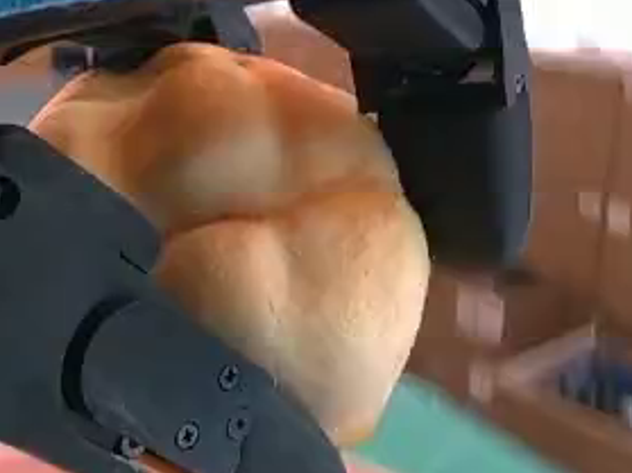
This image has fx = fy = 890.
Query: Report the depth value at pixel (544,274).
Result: Roughly 188.2 centimeters from the viewpoint.
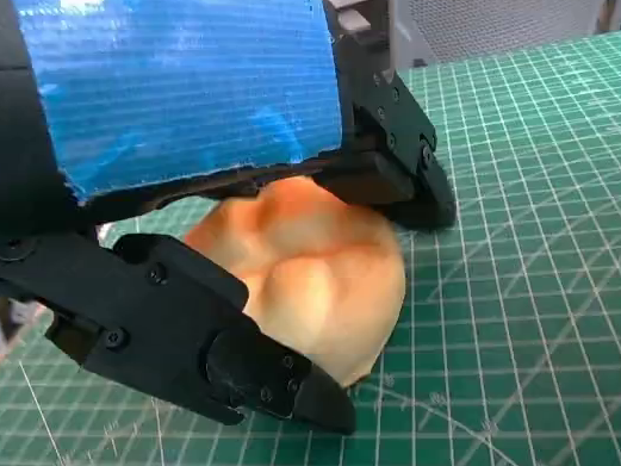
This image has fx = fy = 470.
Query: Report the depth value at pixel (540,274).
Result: Roughly 15.0 centimeters from the viewpoint.
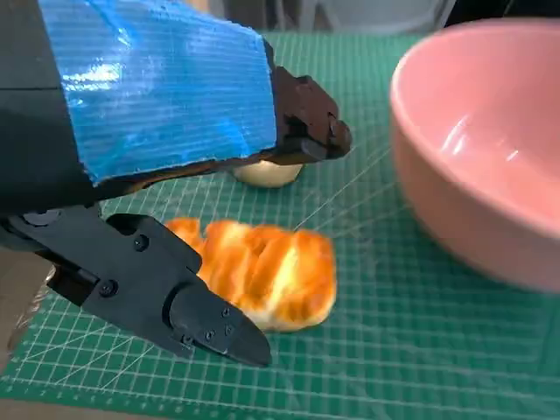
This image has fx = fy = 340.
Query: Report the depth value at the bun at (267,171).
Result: Roughly 25.3 centimeters from the viewpoint.
